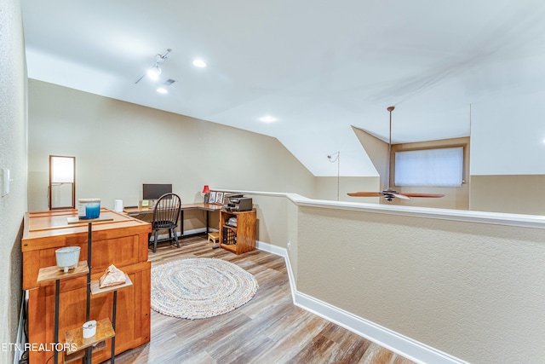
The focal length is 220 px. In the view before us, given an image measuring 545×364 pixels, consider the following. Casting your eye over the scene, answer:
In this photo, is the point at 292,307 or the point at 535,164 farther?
the point at 535,164

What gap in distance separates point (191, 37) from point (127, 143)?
2678 mm

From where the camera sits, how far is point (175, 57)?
2430 millimetres

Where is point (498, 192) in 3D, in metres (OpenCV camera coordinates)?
(3.64, 0.16, 3.62)

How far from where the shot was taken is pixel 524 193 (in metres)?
3.47

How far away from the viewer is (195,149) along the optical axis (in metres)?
4.85

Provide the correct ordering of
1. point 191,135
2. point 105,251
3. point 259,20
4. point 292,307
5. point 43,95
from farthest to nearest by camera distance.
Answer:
point 191,135, point 43,95, point 292,307, point 259,20, point 105,251

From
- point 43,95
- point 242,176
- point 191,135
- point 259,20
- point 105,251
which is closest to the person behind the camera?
point 105,251

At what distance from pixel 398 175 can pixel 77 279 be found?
21.6 feet

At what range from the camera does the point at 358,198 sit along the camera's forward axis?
637cm

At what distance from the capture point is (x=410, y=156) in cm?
585

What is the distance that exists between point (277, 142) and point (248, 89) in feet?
11.4

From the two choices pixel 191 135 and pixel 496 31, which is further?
pixel 191 135

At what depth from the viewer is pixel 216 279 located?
276 centimetres

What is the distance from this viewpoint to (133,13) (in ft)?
5.91

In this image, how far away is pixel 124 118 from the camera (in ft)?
12.8

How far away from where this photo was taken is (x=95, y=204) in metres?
1.44

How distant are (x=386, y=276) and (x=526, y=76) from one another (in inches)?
118

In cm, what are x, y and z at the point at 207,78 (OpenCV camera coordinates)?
(-85, -134, 292)

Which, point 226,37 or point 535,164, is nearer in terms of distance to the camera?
point 226,37

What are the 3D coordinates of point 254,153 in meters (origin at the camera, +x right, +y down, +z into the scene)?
(-0.50, -0.77, 6.12)

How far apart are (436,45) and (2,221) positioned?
3.26m

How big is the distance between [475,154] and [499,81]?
131 cm
